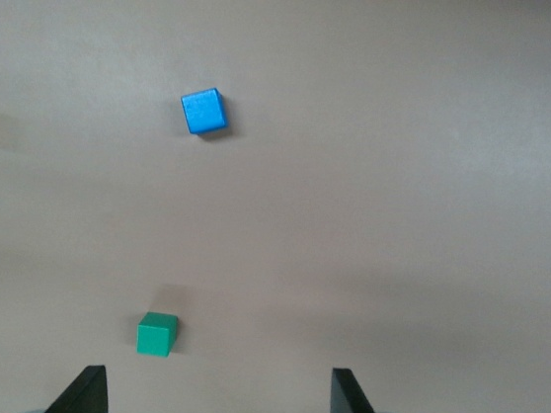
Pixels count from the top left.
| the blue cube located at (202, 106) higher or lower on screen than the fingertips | higher |
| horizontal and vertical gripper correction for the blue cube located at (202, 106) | left 4.5cm; up 19.2cm |
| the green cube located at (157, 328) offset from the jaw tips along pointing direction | 37.9cm |
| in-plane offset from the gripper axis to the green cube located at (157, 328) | left 11.7cm; down 11.5cm |
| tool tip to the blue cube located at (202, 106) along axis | 35.8cm |
